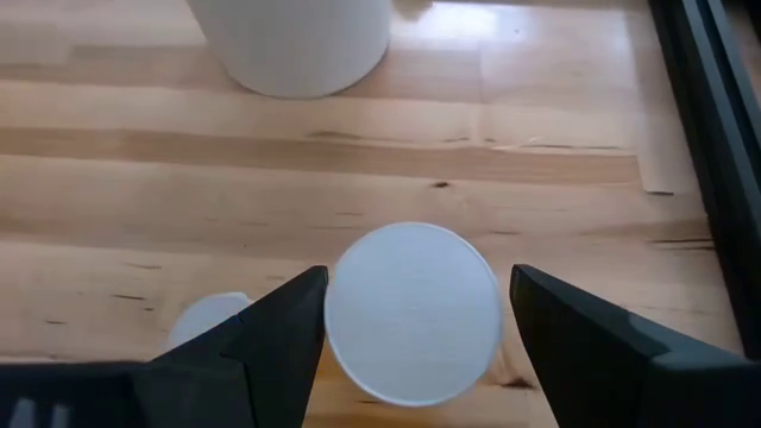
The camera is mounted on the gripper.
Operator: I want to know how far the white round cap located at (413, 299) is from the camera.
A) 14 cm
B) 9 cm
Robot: B) 9 cm
